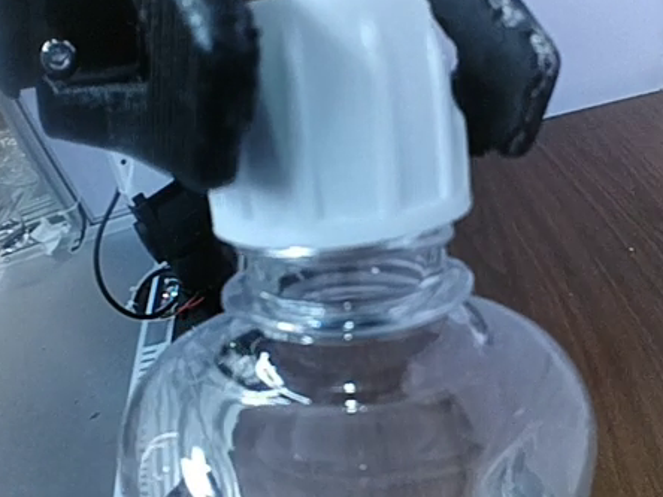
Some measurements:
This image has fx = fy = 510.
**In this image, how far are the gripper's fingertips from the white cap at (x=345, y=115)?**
7.5 cm, roughly.

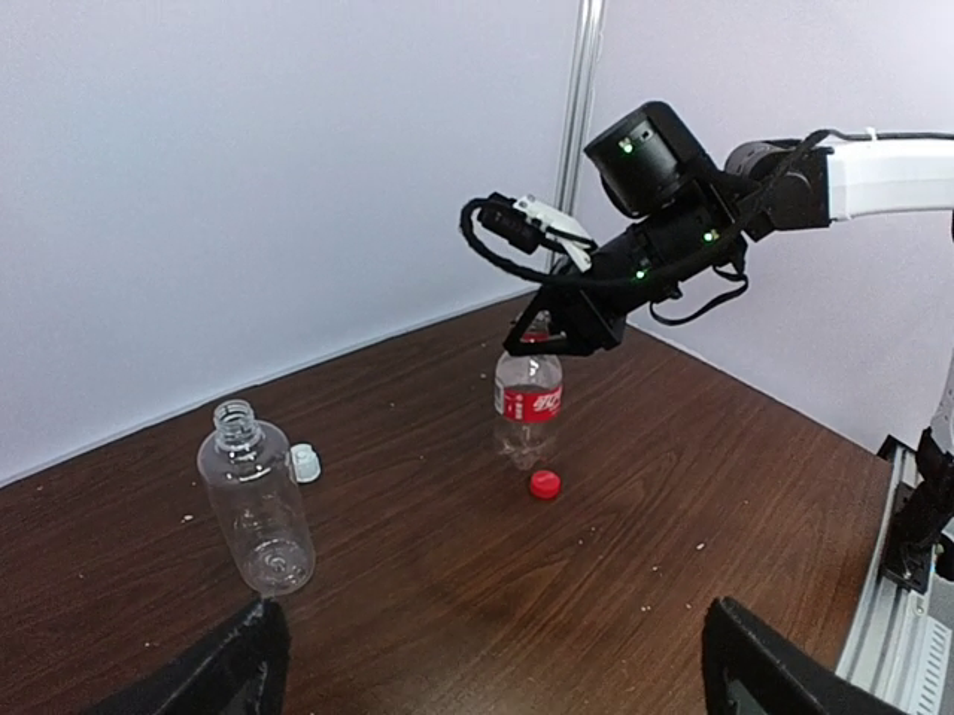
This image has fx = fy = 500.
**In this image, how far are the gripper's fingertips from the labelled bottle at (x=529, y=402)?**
35.1 cm, roughly.

